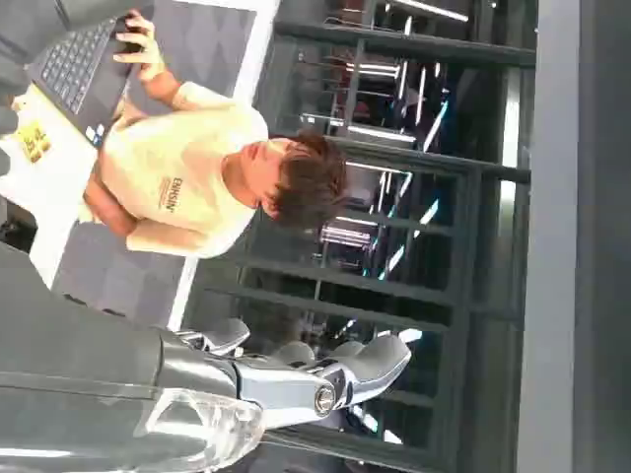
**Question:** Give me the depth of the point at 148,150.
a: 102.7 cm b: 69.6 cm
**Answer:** a: 102.7 cm

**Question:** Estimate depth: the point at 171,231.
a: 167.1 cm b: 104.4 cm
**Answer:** b: 104.4 cm

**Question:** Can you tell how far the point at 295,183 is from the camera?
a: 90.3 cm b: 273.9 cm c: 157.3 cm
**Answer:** a: 90.3 cm

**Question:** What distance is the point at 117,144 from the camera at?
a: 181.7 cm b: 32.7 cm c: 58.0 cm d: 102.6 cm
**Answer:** d: 102.6 cm

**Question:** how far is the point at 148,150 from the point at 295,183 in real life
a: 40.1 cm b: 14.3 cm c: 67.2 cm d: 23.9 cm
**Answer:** a: 40.1 cm

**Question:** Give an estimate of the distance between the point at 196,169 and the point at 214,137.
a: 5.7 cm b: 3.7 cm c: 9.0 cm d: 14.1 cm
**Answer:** c: 9.0 cm

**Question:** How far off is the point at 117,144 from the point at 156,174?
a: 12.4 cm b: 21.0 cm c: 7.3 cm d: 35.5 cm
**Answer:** a: 12.4 cm

